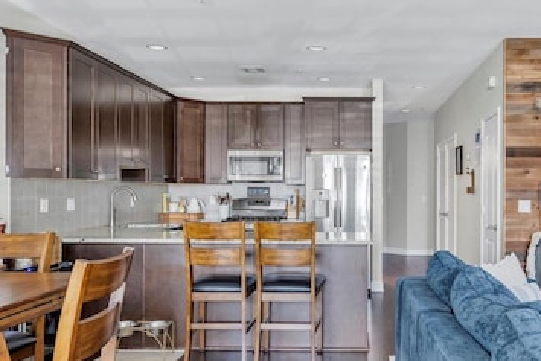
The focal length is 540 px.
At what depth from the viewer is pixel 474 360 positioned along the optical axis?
1.39 m

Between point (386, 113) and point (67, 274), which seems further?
point (386, 113)

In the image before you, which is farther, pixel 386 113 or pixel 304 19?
pixel 386 113

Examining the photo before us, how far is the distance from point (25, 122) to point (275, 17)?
1.99 metres

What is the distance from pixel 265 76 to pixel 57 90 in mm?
2551

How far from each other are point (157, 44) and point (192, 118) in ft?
6.24

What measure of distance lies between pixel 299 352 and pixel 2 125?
2.67 m

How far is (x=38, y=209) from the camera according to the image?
15.0 ft

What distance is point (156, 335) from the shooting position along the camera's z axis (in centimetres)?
412

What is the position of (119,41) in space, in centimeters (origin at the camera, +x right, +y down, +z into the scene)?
(-132, -124, 517)

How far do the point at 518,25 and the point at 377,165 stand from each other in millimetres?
2644

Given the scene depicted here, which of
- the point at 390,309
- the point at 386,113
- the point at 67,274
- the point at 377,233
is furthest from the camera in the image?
the point at 386,113

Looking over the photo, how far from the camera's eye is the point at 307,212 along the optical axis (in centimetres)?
666

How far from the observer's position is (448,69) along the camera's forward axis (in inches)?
226

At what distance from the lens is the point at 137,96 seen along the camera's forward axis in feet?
19.0

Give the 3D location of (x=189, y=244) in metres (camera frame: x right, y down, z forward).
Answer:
(-0.53, 0.44, 3.77)

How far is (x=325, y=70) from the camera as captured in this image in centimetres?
591

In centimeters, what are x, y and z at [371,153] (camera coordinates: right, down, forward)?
(125, -34, 653)

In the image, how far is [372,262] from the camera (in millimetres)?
6538

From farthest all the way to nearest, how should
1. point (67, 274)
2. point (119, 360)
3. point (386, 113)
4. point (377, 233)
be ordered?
point (386, 113) > point (377, 233) > point (119, 360) > point (67, 274)

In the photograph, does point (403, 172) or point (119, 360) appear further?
point (403, 172)

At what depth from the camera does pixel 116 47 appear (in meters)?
5.40

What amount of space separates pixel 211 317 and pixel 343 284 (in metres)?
1.03
